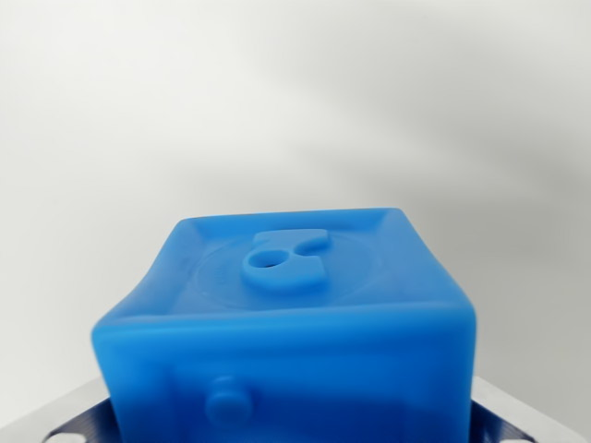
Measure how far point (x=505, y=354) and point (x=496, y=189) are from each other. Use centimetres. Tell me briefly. approx 10.0 centimetres
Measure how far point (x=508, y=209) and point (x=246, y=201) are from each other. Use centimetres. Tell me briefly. approx 14.0 centimetres
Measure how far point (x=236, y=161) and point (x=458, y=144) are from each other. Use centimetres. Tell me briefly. approx 11.4 centimetres
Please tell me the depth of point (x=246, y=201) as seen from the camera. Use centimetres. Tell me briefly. Close to 24.7 centimetres.
